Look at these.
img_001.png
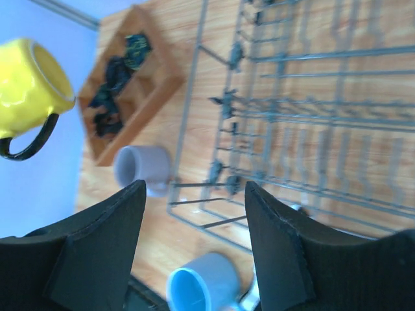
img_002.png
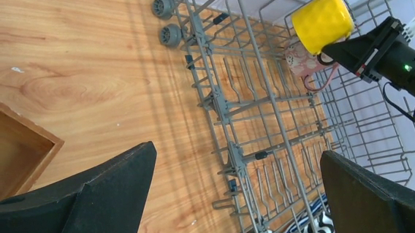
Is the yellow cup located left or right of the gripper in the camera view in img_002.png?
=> Right
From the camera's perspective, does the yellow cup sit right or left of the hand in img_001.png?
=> Left
